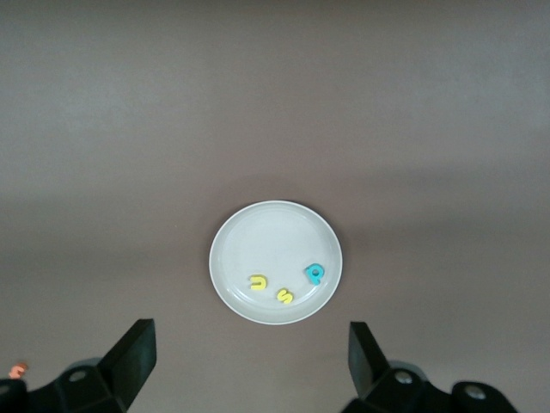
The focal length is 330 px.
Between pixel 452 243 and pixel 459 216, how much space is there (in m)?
0.043

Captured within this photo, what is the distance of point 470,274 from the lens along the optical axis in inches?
20.53

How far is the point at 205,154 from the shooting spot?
0.479 m

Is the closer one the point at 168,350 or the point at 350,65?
the point at 350,65

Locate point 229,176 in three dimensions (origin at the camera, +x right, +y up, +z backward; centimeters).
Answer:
(-6.9, 4.5, -48.6)

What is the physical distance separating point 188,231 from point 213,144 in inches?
5.45

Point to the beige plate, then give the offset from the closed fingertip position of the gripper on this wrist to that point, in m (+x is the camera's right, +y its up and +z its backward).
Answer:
[275,232], offset (0.008, 0.022, -0.340)

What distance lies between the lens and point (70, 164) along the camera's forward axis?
18.95 inches

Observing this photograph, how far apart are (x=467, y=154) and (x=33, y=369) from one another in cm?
77.9

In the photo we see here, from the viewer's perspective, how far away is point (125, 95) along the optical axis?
459 millimetres

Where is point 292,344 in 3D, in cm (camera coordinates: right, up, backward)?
(2.6, -22.7, -55.1)

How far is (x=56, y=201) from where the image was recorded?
0.494 metres

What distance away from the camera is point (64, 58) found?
0.448m

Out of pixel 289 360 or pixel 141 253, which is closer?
pixel 141 253

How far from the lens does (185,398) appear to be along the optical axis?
1.891 ft

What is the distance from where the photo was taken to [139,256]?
0.515 metres

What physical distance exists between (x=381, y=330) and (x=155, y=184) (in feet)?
1.404

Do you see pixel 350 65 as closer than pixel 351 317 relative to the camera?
Yes
